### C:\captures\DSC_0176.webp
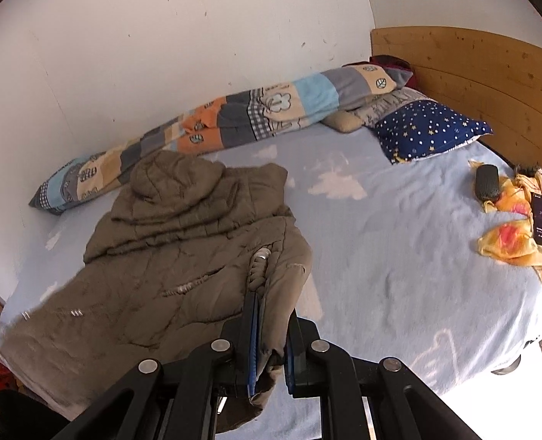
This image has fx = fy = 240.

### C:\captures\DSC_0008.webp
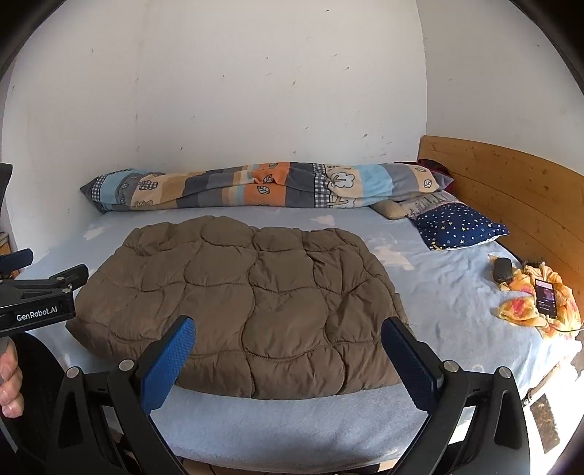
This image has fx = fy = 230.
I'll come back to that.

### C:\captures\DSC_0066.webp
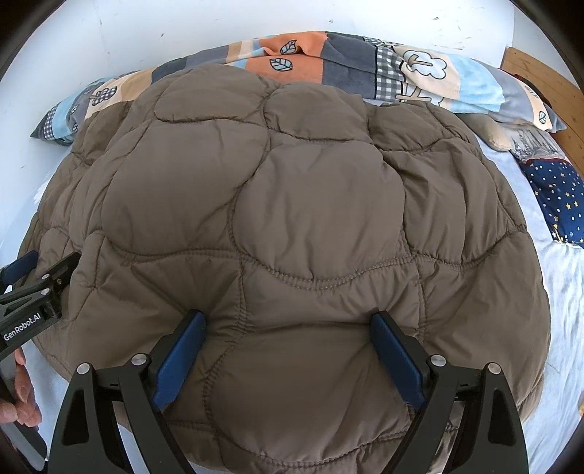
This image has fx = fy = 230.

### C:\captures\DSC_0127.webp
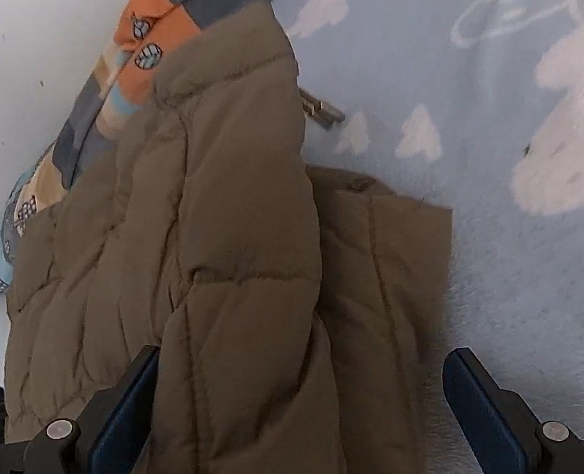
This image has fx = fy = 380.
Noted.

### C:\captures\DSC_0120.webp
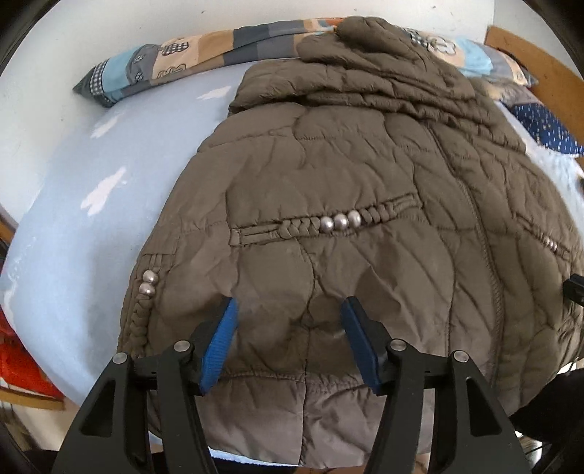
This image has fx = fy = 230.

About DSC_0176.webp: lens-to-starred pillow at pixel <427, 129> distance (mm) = 491
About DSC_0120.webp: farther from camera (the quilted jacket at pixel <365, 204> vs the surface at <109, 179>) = surface at <109, 179>
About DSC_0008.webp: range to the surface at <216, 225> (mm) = 448
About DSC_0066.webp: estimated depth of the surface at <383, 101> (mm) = 389
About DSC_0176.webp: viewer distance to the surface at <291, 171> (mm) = 592
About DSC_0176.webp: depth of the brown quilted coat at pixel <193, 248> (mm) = 392
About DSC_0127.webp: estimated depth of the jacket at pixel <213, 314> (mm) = 100
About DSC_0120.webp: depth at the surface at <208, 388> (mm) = 66
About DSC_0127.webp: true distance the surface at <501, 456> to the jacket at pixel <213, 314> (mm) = 81
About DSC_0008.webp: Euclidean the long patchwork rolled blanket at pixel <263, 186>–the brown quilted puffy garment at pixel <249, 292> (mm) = 632
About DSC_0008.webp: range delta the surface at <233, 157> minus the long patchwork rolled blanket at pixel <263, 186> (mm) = 364
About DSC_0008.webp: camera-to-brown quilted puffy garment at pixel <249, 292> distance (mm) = 343
